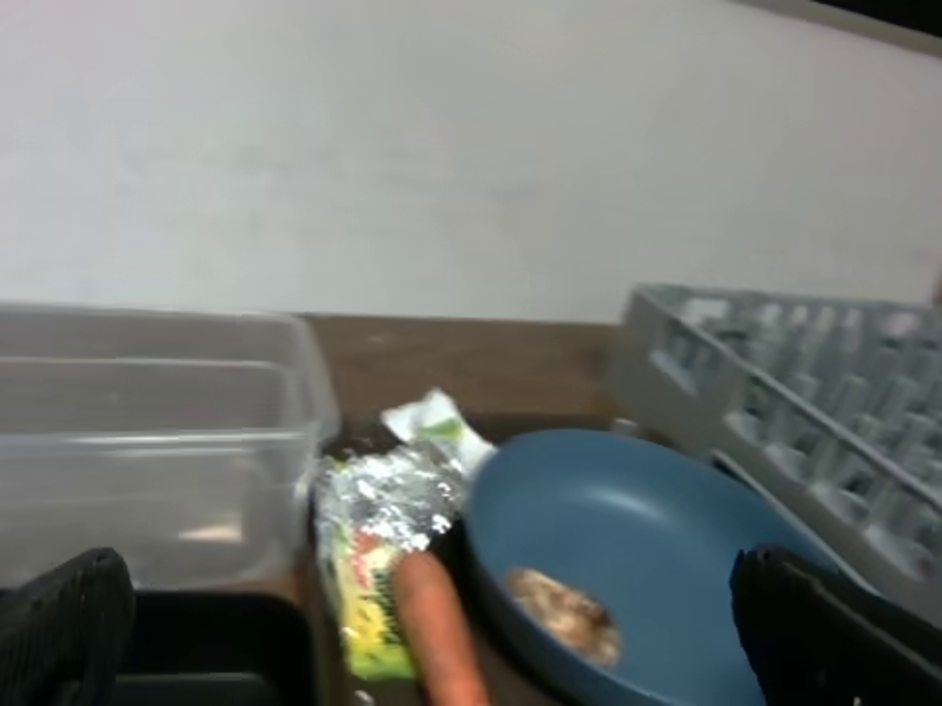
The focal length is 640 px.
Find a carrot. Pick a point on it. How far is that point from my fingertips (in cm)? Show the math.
Where the fingertips would meet: at (428, 579), depth ≈ 9.5 cm
Carrot: at (426, 601), depth ≈ 30.2 cm
Ahead = object depth - fingertip depth = 30.2 - 9.5 = 20.7 cm
Right of the fingertips ≈ -0.3 cm
Down from the fingertips ≈ 8.3 cm
Distance = √(ahead² + right² + down²) = √(20.7² + (-0.3)² + 8.3²) = 22.3 cm
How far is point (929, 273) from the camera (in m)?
0.93
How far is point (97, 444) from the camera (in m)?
0.25
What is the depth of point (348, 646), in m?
0.29
